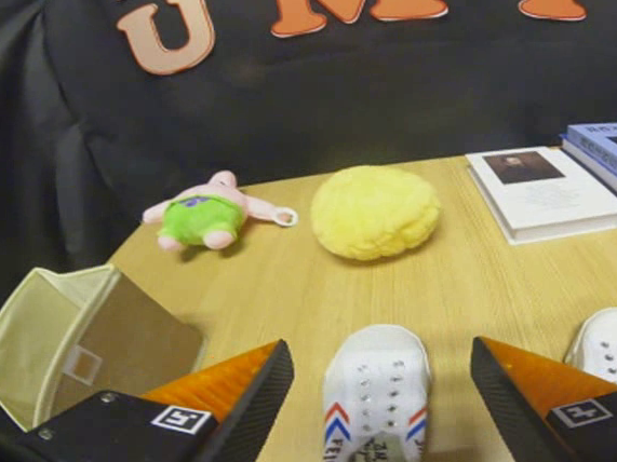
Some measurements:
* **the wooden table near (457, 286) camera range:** 36.3 centimetres
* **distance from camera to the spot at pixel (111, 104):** 81.6 centimetres
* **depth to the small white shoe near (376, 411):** 21.4 centimetres
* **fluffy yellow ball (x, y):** (376, 212)
